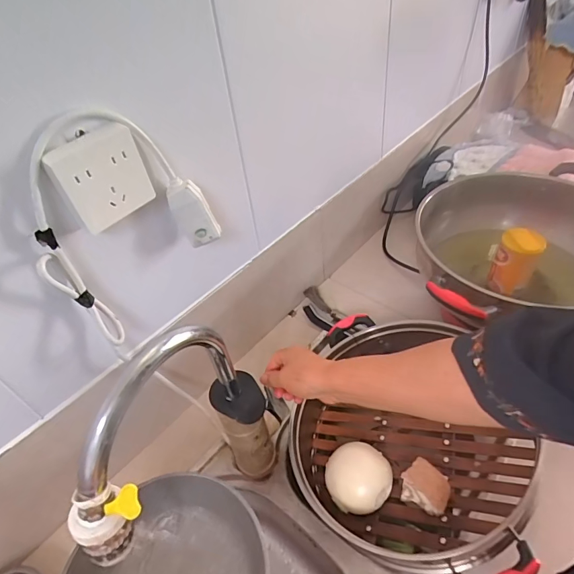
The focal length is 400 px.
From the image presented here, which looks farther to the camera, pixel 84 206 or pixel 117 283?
pixel 117 283

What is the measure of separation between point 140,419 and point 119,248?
0.39m

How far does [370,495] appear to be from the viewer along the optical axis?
56.4cm

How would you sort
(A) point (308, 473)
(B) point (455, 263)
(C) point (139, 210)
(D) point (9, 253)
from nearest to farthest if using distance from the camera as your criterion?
(D) point (9, 253) → (C) point (139, 210) → (A) point (308, 473) → (B) point (455, 263)

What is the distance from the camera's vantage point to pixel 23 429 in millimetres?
490

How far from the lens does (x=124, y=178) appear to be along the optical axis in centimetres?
42.7

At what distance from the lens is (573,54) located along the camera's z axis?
110.8cm

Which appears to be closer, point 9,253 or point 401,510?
point 9,253

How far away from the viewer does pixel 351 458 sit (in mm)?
596

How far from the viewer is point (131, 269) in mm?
518

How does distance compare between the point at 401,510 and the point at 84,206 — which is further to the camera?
the point at 401,510

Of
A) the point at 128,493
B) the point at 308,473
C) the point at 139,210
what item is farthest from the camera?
the point at 308,473

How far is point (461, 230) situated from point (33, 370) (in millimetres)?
741

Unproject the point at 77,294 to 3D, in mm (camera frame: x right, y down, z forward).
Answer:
(-236, 9, 450)

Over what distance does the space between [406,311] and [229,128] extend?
504mm

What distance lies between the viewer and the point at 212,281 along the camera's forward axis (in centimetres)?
64.2

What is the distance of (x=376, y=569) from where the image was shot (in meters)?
0.54

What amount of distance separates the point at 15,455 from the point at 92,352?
15.2 centimetres

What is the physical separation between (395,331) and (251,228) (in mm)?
303

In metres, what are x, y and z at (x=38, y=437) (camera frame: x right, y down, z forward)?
(-0.320, 0.194, 0.515)

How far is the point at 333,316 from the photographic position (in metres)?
0.82

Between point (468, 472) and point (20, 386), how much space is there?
59.4cm

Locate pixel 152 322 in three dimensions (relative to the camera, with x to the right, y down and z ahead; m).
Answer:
(-0.195, 0.052, 0.582)
